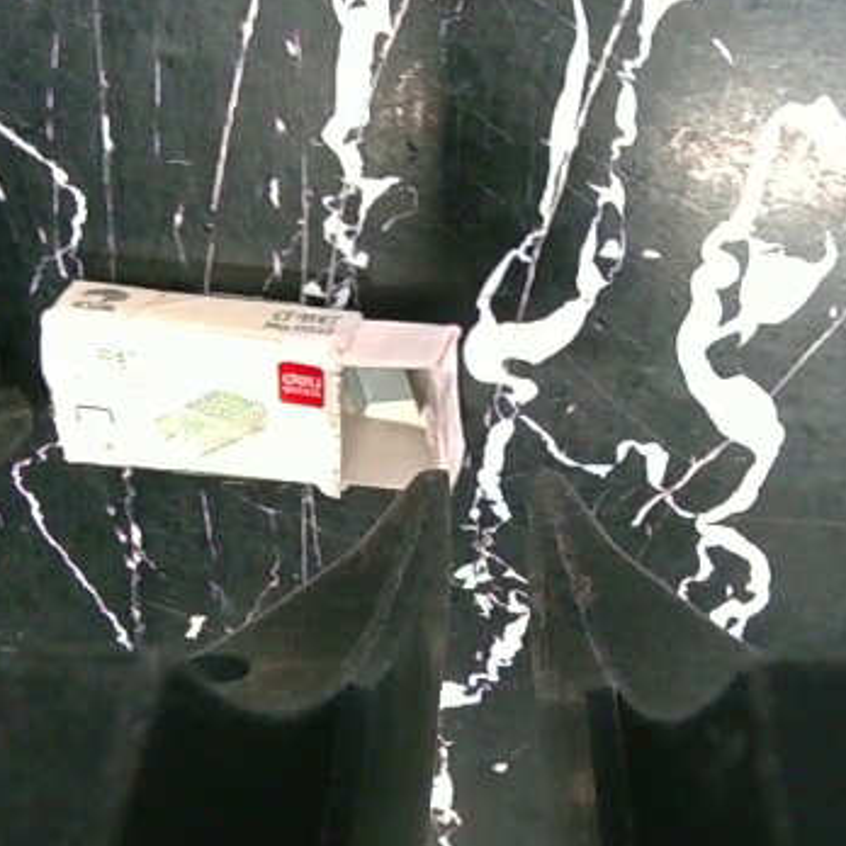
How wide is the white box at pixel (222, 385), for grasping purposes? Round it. Around 3 centimetres.
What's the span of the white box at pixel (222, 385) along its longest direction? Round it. Around 7 centimetres.
